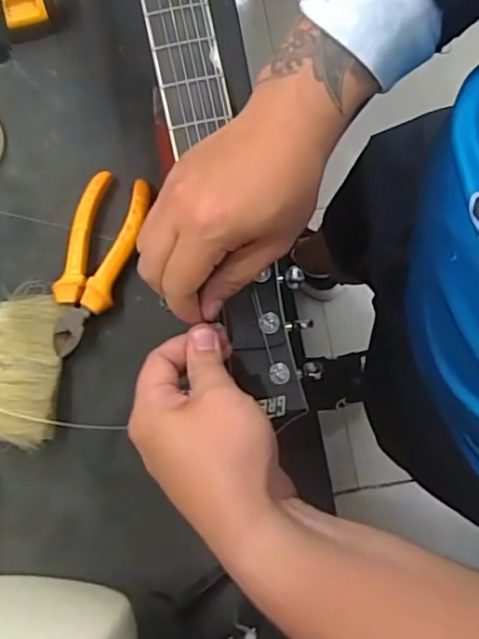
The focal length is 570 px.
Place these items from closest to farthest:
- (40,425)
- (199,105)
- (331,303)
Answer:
(199,105)
(40,425)
(331,303)

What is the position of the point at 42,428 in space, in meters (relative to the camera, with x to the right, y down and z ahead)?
(-0.148, 0.080, 0.430)

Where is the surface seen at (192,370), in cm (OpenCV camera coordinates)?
(-2.8, 2.8, 33.2)

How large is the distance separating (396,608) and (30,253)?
36.2 centimetres

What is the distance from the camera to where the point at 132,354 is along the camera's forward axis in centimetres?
46.3

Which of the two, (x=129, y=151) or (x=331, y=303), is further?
(x=331, y=303)

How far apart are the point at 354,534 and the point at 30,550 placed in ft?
0.85

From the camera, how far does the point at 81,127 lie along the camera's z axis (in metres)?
0.48

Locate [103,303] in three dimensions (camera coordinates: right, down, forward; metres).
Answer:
(-0.108, -0.013, 0.445)

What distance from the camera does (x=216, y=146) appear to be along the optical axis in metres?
0.32

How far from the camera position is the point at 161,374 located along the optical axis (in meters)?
0.33

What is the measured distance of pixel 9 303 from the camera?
0.44 meters

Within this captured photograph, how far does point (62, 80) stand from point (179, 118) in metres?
0.18

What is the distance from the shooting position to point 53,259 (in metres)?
0.46

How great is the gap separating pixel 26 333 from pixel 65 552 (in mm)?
162

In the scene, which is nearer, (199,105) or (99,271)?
(199,105)

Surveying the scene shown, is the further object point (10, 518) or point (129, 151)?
point (129, 151)

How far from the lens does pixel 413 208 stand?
0.51 metres

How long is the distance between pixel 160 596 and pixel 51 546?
8.7 centimetres

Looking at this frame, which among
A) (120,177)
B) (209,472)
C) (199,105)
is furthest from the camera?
(120,177)

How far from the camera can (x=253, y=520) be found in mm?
268

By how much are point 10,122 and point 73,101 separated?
6.0cm

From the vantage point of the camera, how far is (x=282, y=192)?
0.30 metres
